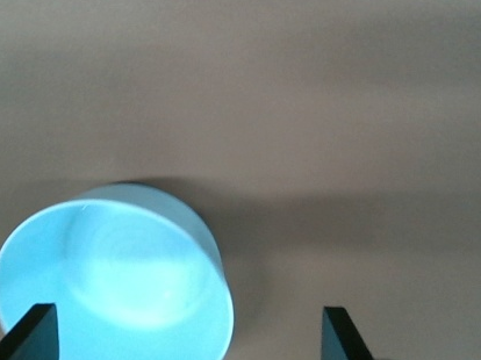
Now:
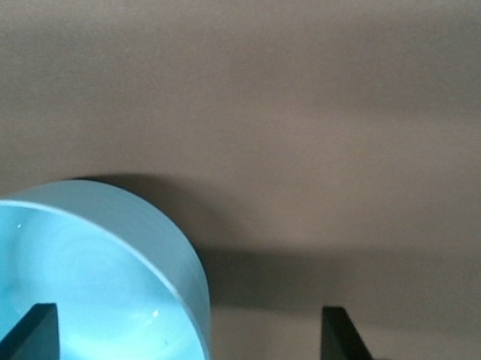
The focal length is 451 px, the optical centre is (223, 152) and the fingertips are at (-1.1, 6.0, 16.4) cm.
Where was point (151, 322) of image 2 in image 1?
[176, 288]
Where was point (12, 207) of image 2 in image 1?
[64, 207]
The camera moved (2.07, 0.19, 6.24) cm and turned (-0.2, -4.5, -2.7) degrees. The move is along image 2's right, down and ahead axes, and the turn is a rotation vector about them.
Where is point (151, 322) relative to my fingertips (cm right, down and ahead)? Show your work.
Match in image 1: (176, 288)
Lens distortion: small
Without the rotation = (176, 288) rotated by (0.2, 4.5, 2.7) degrees = (205, 284)
Shift in x = 205 - 151 = 54 px
Pixels from centre = 205 - 223 = -18 px
Depth = (focal length × move right - pixels from centre × move ahead) / shift = (451 × 2.07 - (-18) × 6.24) / 54 = (933.57 - (-112.32)) / 54 = 1045.89 / 54 = 19.4 cm
Right of the camera = (x - centre x) × depth / focal length = (151 - 223) × 19.4 / 451 = -3.1 cm
Down from the camera = (y - centre y) × depth / focal length = (322 - 152) × 19.4 / 451 = 7.3 cm
From the fingertips = (right, down, depth) - fingertips = (-3.1, 7.3, 19.4) - (-1.1, 6.0, 16.4) = (-2.0, 1.3, 3.0) cm
Between the fingers? no
